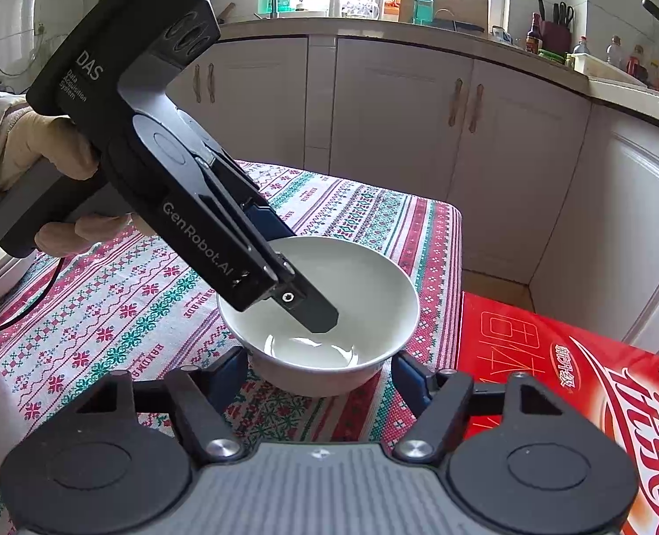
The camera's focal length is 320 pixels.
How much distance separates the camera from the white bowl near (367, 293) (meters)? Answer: The white bowl near (367, 293) lies at roughly 0.192 meters from the camera.
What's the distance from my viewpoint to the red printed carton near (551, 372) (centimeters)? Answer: From the viewpoint of this photo, the red printed carton near (551, 372) is 21.2 centimeters away.
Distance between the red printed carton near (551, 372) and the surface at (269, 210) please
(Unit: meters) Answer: The red printed carton near (551, 372) and the surface at (269, 210) are 0.252 meters apart.
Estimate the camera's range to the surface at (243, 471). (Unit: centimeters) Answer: The surface at (243, 471) lies at roughly 4.8 centimeters from the camera.
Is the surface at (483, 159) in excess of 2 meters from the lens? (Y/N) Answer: N
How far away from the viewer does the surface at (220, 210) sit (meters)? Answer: From where the picture was taken, the surface at (220, 210) is about 0.115 meters away.
